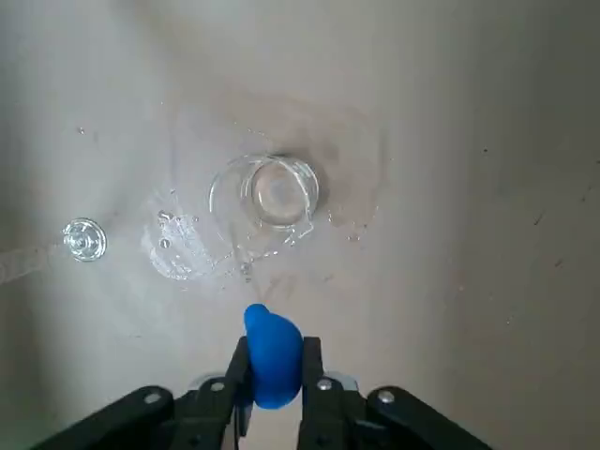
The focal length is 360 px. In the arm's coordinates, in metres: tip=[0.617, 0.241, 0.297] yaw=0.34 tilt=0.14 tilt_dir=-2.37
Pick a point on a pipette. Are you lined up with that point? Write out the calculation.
Pipette: at (273, 355)
Going straight down, the gripper lands at: (281, 353)
Error right in the image ≈ 0.001 m
Error up in the image ≈ 0.012 m
Image right, in the arm's axes = (cos(yaw), sin(yaw)) = (cos(0.34), sin(0.34)) = (0.943, 0.333)
Image up, in the arm's axes = (-sin(yaw), cos(yaw)) = (-0.333, 0.943)
Move = error right · image right + error up · image up = 0.001 · (0.943, 0.333) + 0.012 · (-0.333, 0.943) = (-0.003, 0.012) m
Target = tip + move = (0.617, 0.241) + (-0.003, 0.012) = (0.614, 0.253) m
Length of the move = √((-0.003)² + 0.012²) = 0.012 m
Lined up (within 0.02 m)? 0.012 < 0.02, so yes
